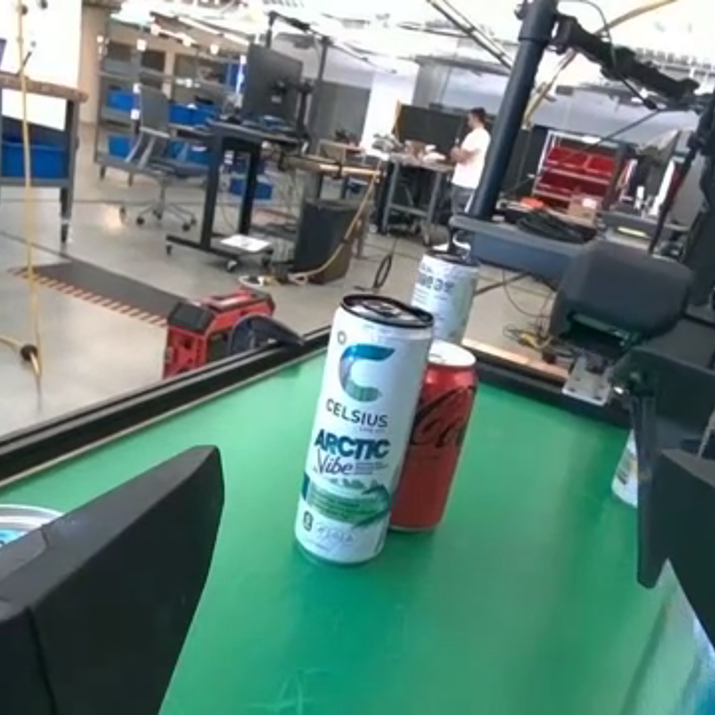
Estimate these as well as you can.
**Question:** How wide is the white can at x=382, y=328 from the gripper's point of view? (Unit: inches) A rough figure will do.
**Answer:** 2 inches.

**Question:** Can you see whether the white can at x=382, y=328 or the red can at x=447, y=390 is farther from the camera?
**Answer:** The red can.

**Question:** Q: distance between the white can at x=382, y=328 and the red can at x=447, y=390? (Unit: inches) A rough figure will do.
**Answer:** 3 inches.

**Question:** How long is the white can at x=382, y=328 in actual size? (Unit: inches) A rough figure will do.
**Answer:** 6 inches.

